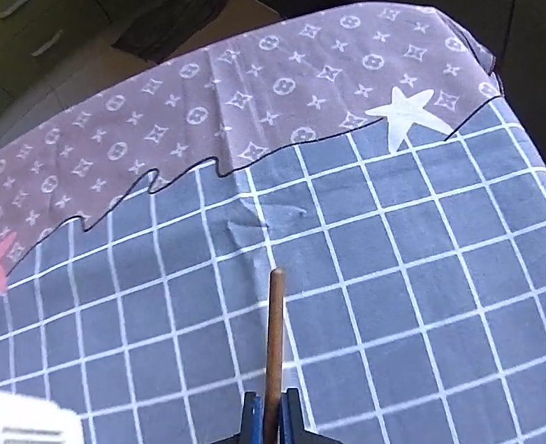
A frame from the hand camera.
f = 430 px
<question>What's the camera depth reading for the tablecloth at (442, 297)? (Unit: mm) A rough figure will do. Return JSON.</question>
<answer>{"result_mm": 165}</answer>
<question>Which has the larger distance to the camera, pixel (459, 223) or pixel (413, 59)? Return JSON.</question>
<answer>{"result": "pixel (413, 59)"}</answer>
<question>Can you tell how far pixel (515, 435) is from the camera? (Unit: mm) A rough figure will do. Return JSON.</question>
<answer>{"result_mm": 133}</answer>
<question>How much distance separates the camera from pixel (77, 268)? (Unit: mm) A rough figure will do. Return JSON.</question>
<answer>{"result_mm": 212}</answer>
